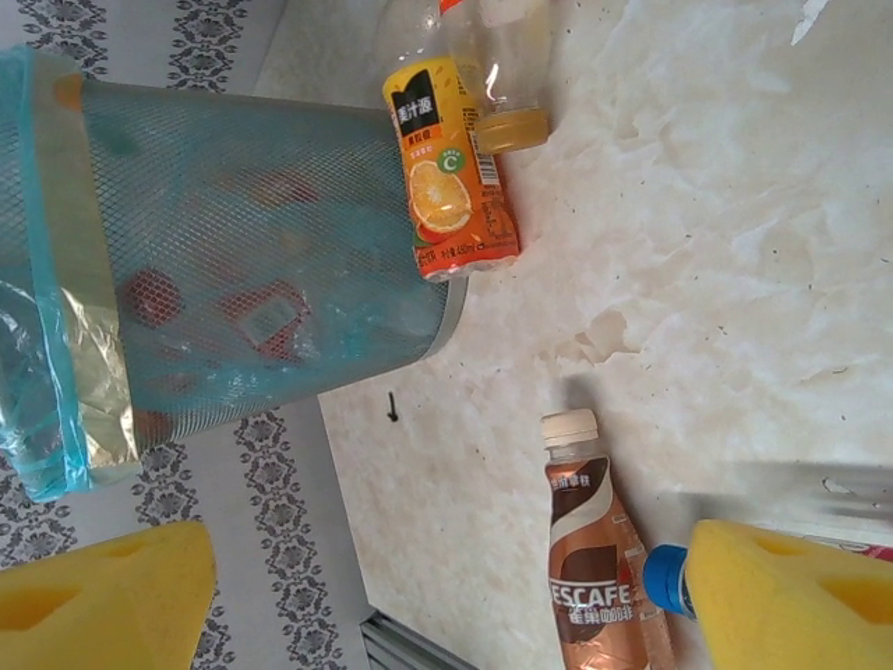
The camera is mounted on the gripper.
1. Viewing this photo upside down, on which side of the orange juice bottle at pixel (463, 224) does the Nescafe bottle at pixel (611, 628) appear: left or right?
Left.
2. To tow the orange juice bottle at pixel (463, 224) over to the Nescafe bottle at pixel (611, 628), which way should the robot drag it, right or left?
Right.
